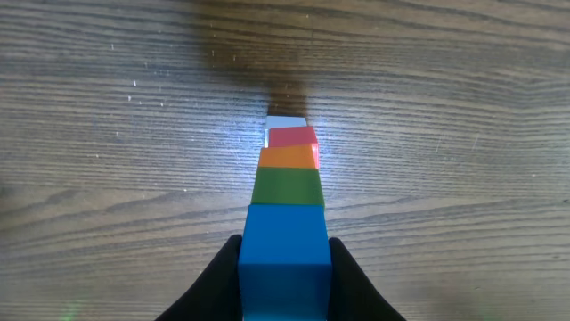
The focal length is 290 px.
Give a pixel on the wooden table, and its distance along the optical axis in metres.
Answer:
[106,134], 0.199 metres

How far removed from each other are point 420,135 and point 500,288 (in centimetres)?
18.8

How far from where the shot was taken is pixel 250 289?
2.73 inches

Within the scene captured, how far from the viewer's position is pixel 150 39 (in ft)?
0.571

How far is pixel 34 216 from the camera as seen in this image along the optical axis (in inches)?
8.90

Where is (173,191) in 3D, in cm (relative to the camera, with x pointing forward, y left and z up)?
(21.9, 8.3, -2.1)

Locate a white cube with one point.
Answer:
[285,122]

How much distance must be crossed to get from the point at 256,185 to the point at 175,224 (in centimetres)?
14.9

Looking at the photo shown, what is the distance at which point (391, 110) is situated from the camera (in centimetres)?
19.6

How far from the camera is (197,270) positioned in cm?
25.4

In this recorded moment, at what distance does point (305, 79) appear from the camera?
18.6 cm

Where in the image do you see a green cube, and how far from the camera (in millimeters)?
(289, 186), 107 millimeters

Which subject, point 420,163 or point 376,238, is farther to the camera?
point 376,238

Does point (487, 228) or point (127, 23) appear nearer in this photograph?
point (127, 23)

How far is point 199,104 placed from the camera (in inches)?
7.54

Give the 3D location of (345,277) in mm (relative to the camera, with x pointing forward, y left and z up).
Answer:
(71, -15, -28)

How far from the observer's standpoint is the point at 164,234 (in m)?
0.236

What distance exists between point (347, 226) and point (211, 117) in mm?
136

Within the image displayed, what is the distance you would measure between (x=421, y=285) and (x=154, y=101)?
273 millimetres

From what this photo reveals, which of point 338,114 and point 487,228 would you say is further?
point 487,228

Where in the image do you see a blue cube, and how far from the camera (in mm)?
[285, 241], 83 mm

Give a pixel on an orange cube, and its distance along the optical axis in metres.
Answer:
[289,156], 0.131 metres
